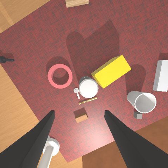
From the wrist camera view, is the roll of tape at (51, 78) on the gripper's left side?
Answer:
Yes
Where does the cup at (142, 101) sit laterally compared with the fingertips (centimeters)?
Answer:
right by 28.6
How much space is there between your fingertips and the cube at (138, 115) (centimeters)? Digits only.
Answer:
39.1
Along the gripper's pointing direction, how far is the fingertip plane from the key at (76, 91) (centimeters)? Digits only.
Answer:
27.0
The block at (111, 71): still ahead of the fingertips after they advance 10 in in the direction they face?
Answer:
No
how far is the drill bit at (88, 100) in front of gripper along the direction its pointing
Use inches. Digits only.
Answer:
10.4
